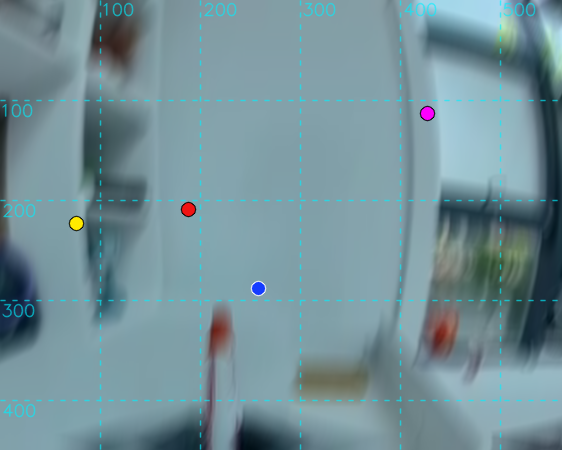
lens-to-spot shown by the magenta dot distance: 812 millimetres.
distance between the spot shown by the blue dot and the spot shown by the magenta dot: 773 millimetres.
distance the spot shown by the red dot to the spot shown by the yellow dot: 400 millimetres.
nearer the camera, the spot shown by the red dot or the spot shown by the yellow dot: The spot shown by the yellow dot.
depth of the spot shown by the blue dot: 760 millimetres.
